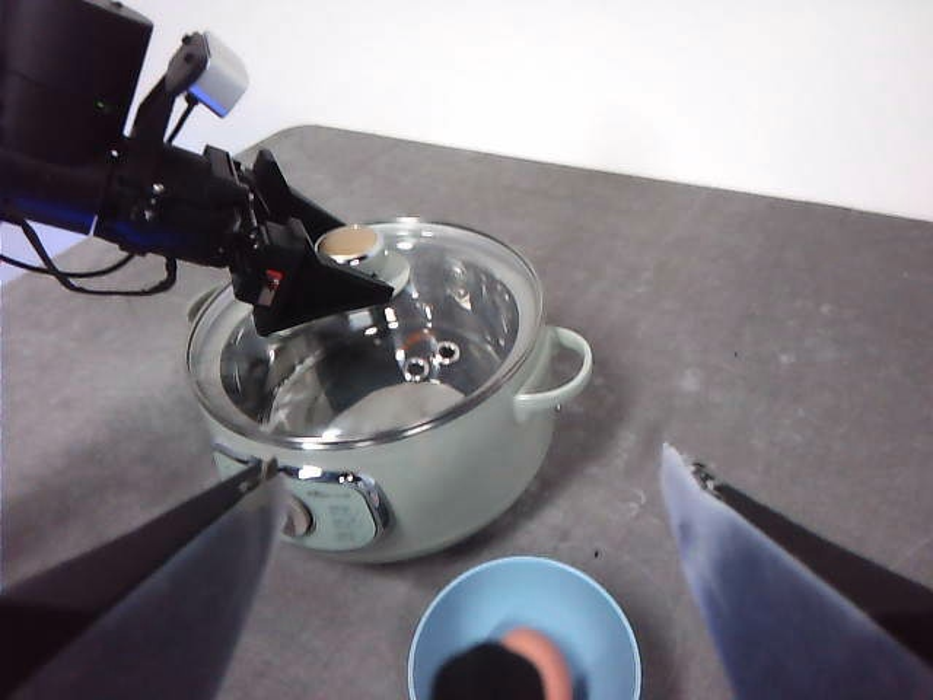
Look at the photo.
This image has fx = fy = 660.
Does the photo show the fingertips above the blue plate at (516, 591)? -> Yes.
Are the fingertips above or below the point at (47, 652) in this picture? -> The fingertips appear above the point at (47, 652) in the picture.
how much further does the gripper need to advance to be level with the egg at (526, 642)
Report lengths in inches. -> Something like 7.0 in.
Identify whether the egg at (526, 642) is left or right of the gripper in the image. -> My answer: right.
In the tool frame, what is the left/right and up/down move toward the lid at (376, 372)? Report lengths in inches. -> Move 3.3 in left and 5.7 in down.
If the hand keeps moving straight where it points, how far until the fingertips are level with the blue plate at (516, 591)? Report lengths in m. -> The blue plate at (516, 591): 0.196 m.
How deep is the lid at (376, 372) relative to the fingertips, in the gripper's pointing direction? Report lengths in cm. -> I'd say 38.9 cm.
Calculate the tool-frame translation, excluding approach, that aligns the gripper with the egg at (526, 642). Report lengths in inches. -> You'd move 1.1 in right and 8.8 in down.
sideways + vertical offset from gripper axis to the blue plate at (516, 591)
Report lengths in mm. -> Move 23 mm right and 203 mm down.
